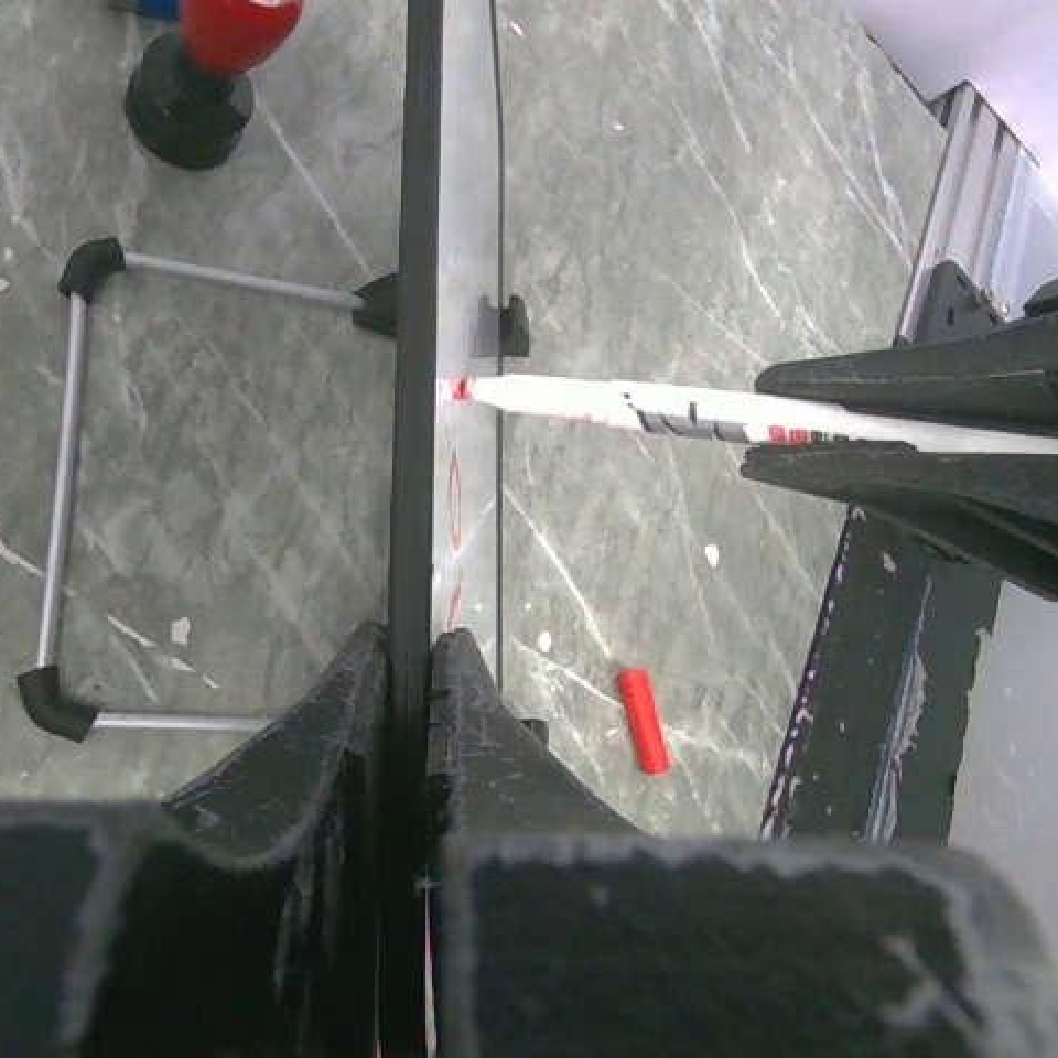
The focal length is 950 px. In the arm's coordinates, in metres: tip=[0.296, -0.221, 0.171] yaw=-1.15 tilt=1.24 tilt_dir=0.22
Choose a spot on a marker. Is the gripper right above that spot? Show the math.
Marker: at (730, 417)
Where the gripper would land: (157, 729)
Gap right in the picture: about 0.063 m
Gap up in the picture: about 0.051 m
Picture right, in the arm's axes = (cos(yaw), sin(yaw)) = (cos(-1.15), sin(-1.15)) = (0.408, -0.913)
Picture up, in the arm's axes = (-sin(yaw), cos(yaw)) = (0.913, 0.408)
Move = gap right * picture right + gap up * picture up = 0.063 * (0.408, -0.913) + 0.051 * (0.913, 0.408) = (0.072, -0.037) m
Goal = tip + move = (0.296, -0.221) + (0.072, -0.037) = (0.368, -0.258) m
Distance to move = sqrt(0.072^2 + (-0.037)^2) = 0.081 m
Lined up (within 0.02 m)? 0.081 >= 0.02, so no
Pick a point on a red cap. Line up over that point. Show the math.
Red cap: at (633, 682)
Where the gripper would land: (157, 729)
Gap right in the picture: about 0.185 m
Gap up in the picture: about 0.029 m
Picture right, in the arm's axes = (cos(yaw), sin(yaw)) = (cos(-1.15), sin(-1.15)) = (0.408, -0.913)
Picture up, in the arm's axes = (-sin(yaw), cos(yaw)) = (0.913, 0.408)
Move = gap right * picture right + gap up * picture up = 0.185 * (0.408, -0.913) + 0.029 * (0.913, 0.408) = (0.102, -0.157) m
Goal = tip + move = (0.296, -0.221) + (0.102, -0.157) = (0.398, -0.378) m
Distance to move = sqrt(0.102^2 + (-0.157)^2) = 0.187 m
Lined up before moving (within 0.02 m)? 0.187 >= 0.02, so no
